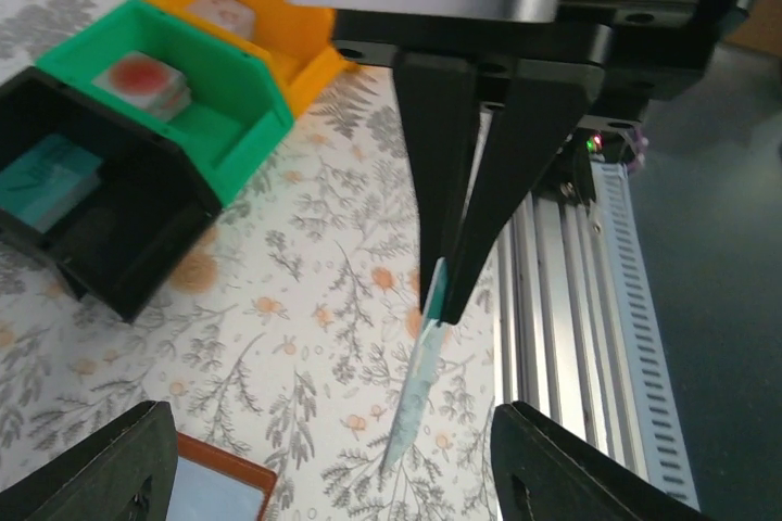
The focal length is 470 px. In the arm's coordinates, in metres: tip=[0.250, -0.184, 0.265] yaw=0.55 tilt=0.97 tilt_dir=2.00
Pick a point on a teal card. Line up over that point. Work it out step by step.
Teal card: pixel (49, 179)
Spot straight below the gripper: (272, 500)
Offset right in the image ≈ -0.197 m
Offset up in the image ≈ 0.231 m
Image right, in the arm's axes = (cos(yaw), sin(yaw)) = (cos(0.55), sin(0.55)) = (0.853, 0.523)
Image up, in the arm's axes = (-sin(yaw), cos(yaw)) = (-0.523, 0.853)
Move = offset right × image right + offset up × image up = -0.197 × (0.853, 0.523) + 0.231 × (-0.523, 0.853) = (-0.289, 0.094) m
Goal = tip + move = (0.250, -0.184) + (-0.289, 0.094) = (-0.039, -0.090) m
Length of the move = √((-0.289)² + 0.094²) = 0.304 m
Lined up before the move (within 0.02 m)? 0.304 ≥ 0.02, so no
